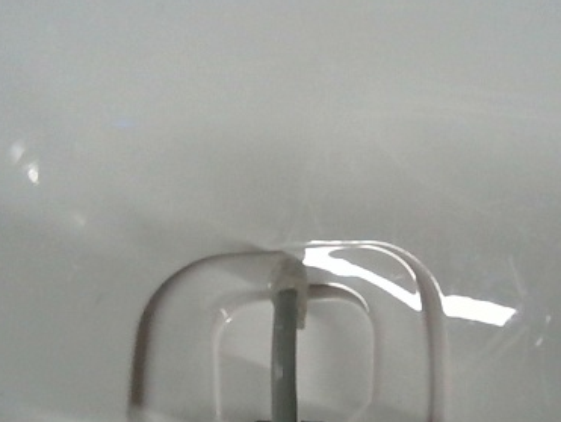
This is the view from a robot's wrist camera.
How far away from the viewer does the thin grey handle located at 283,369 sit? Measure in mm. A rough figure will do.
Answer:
136
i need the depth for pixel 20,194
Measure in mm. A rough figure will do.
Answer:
149
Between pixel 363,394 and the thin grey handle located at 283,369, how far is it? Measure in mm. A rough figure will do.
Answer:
48
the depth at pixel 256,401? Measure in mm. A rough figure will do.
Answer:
163
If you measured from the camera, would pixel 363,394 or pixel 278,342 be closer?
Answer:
pixel 278,342
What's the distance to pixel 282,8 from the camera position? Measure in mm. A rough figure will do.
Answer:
148
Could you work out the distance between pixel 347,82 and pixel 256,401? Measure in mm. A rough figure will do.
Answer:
91
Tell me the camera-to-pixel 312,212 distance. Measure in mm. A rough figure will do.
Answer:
157
